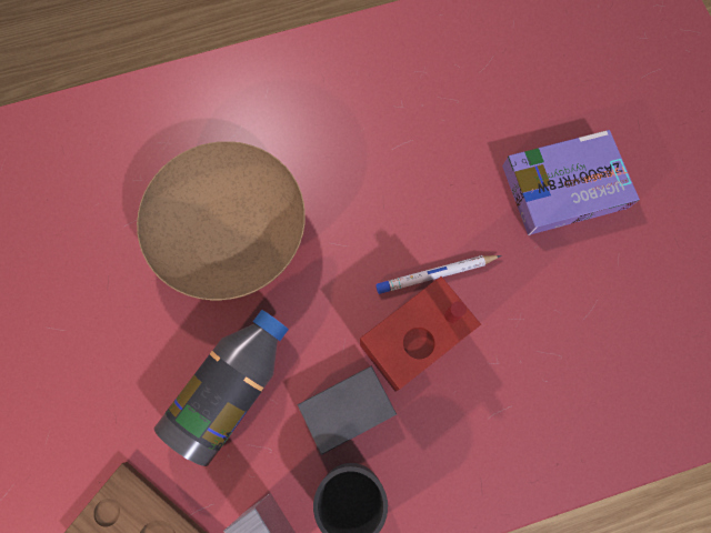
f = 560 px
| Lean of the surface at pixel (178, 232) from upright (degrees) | 51° |
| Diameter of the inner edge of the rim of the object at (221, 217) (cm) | 15.0 centimeters |
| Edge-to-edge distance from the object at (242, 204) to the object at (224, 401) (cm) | 1.7 centimeters |
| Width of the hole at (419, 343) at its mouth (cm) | 2.7 centimeters |
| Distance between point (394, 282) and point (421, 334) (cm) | 6.9 centimeters |
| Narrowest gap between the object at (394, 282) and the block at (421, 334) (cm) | 0.8 centimeters |
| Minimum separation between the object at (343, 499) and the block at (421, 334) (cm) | 6.8 centimeters |
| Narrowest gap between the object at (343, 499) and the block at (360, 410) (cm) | 1.5 centimeters |
